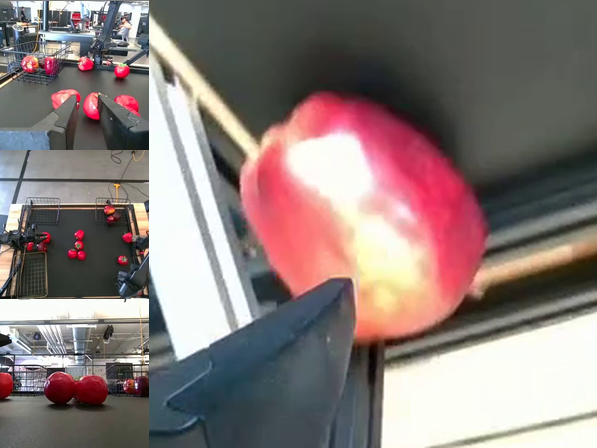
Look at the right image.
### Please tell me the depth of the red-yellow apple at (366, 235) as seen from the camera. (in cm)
14.5 centimeters

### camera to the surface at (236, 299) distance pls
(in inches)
6.9 inches

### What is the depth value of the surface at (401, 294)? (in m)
0.150 meters

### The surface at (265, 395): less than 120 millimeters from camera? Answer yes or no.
Yes

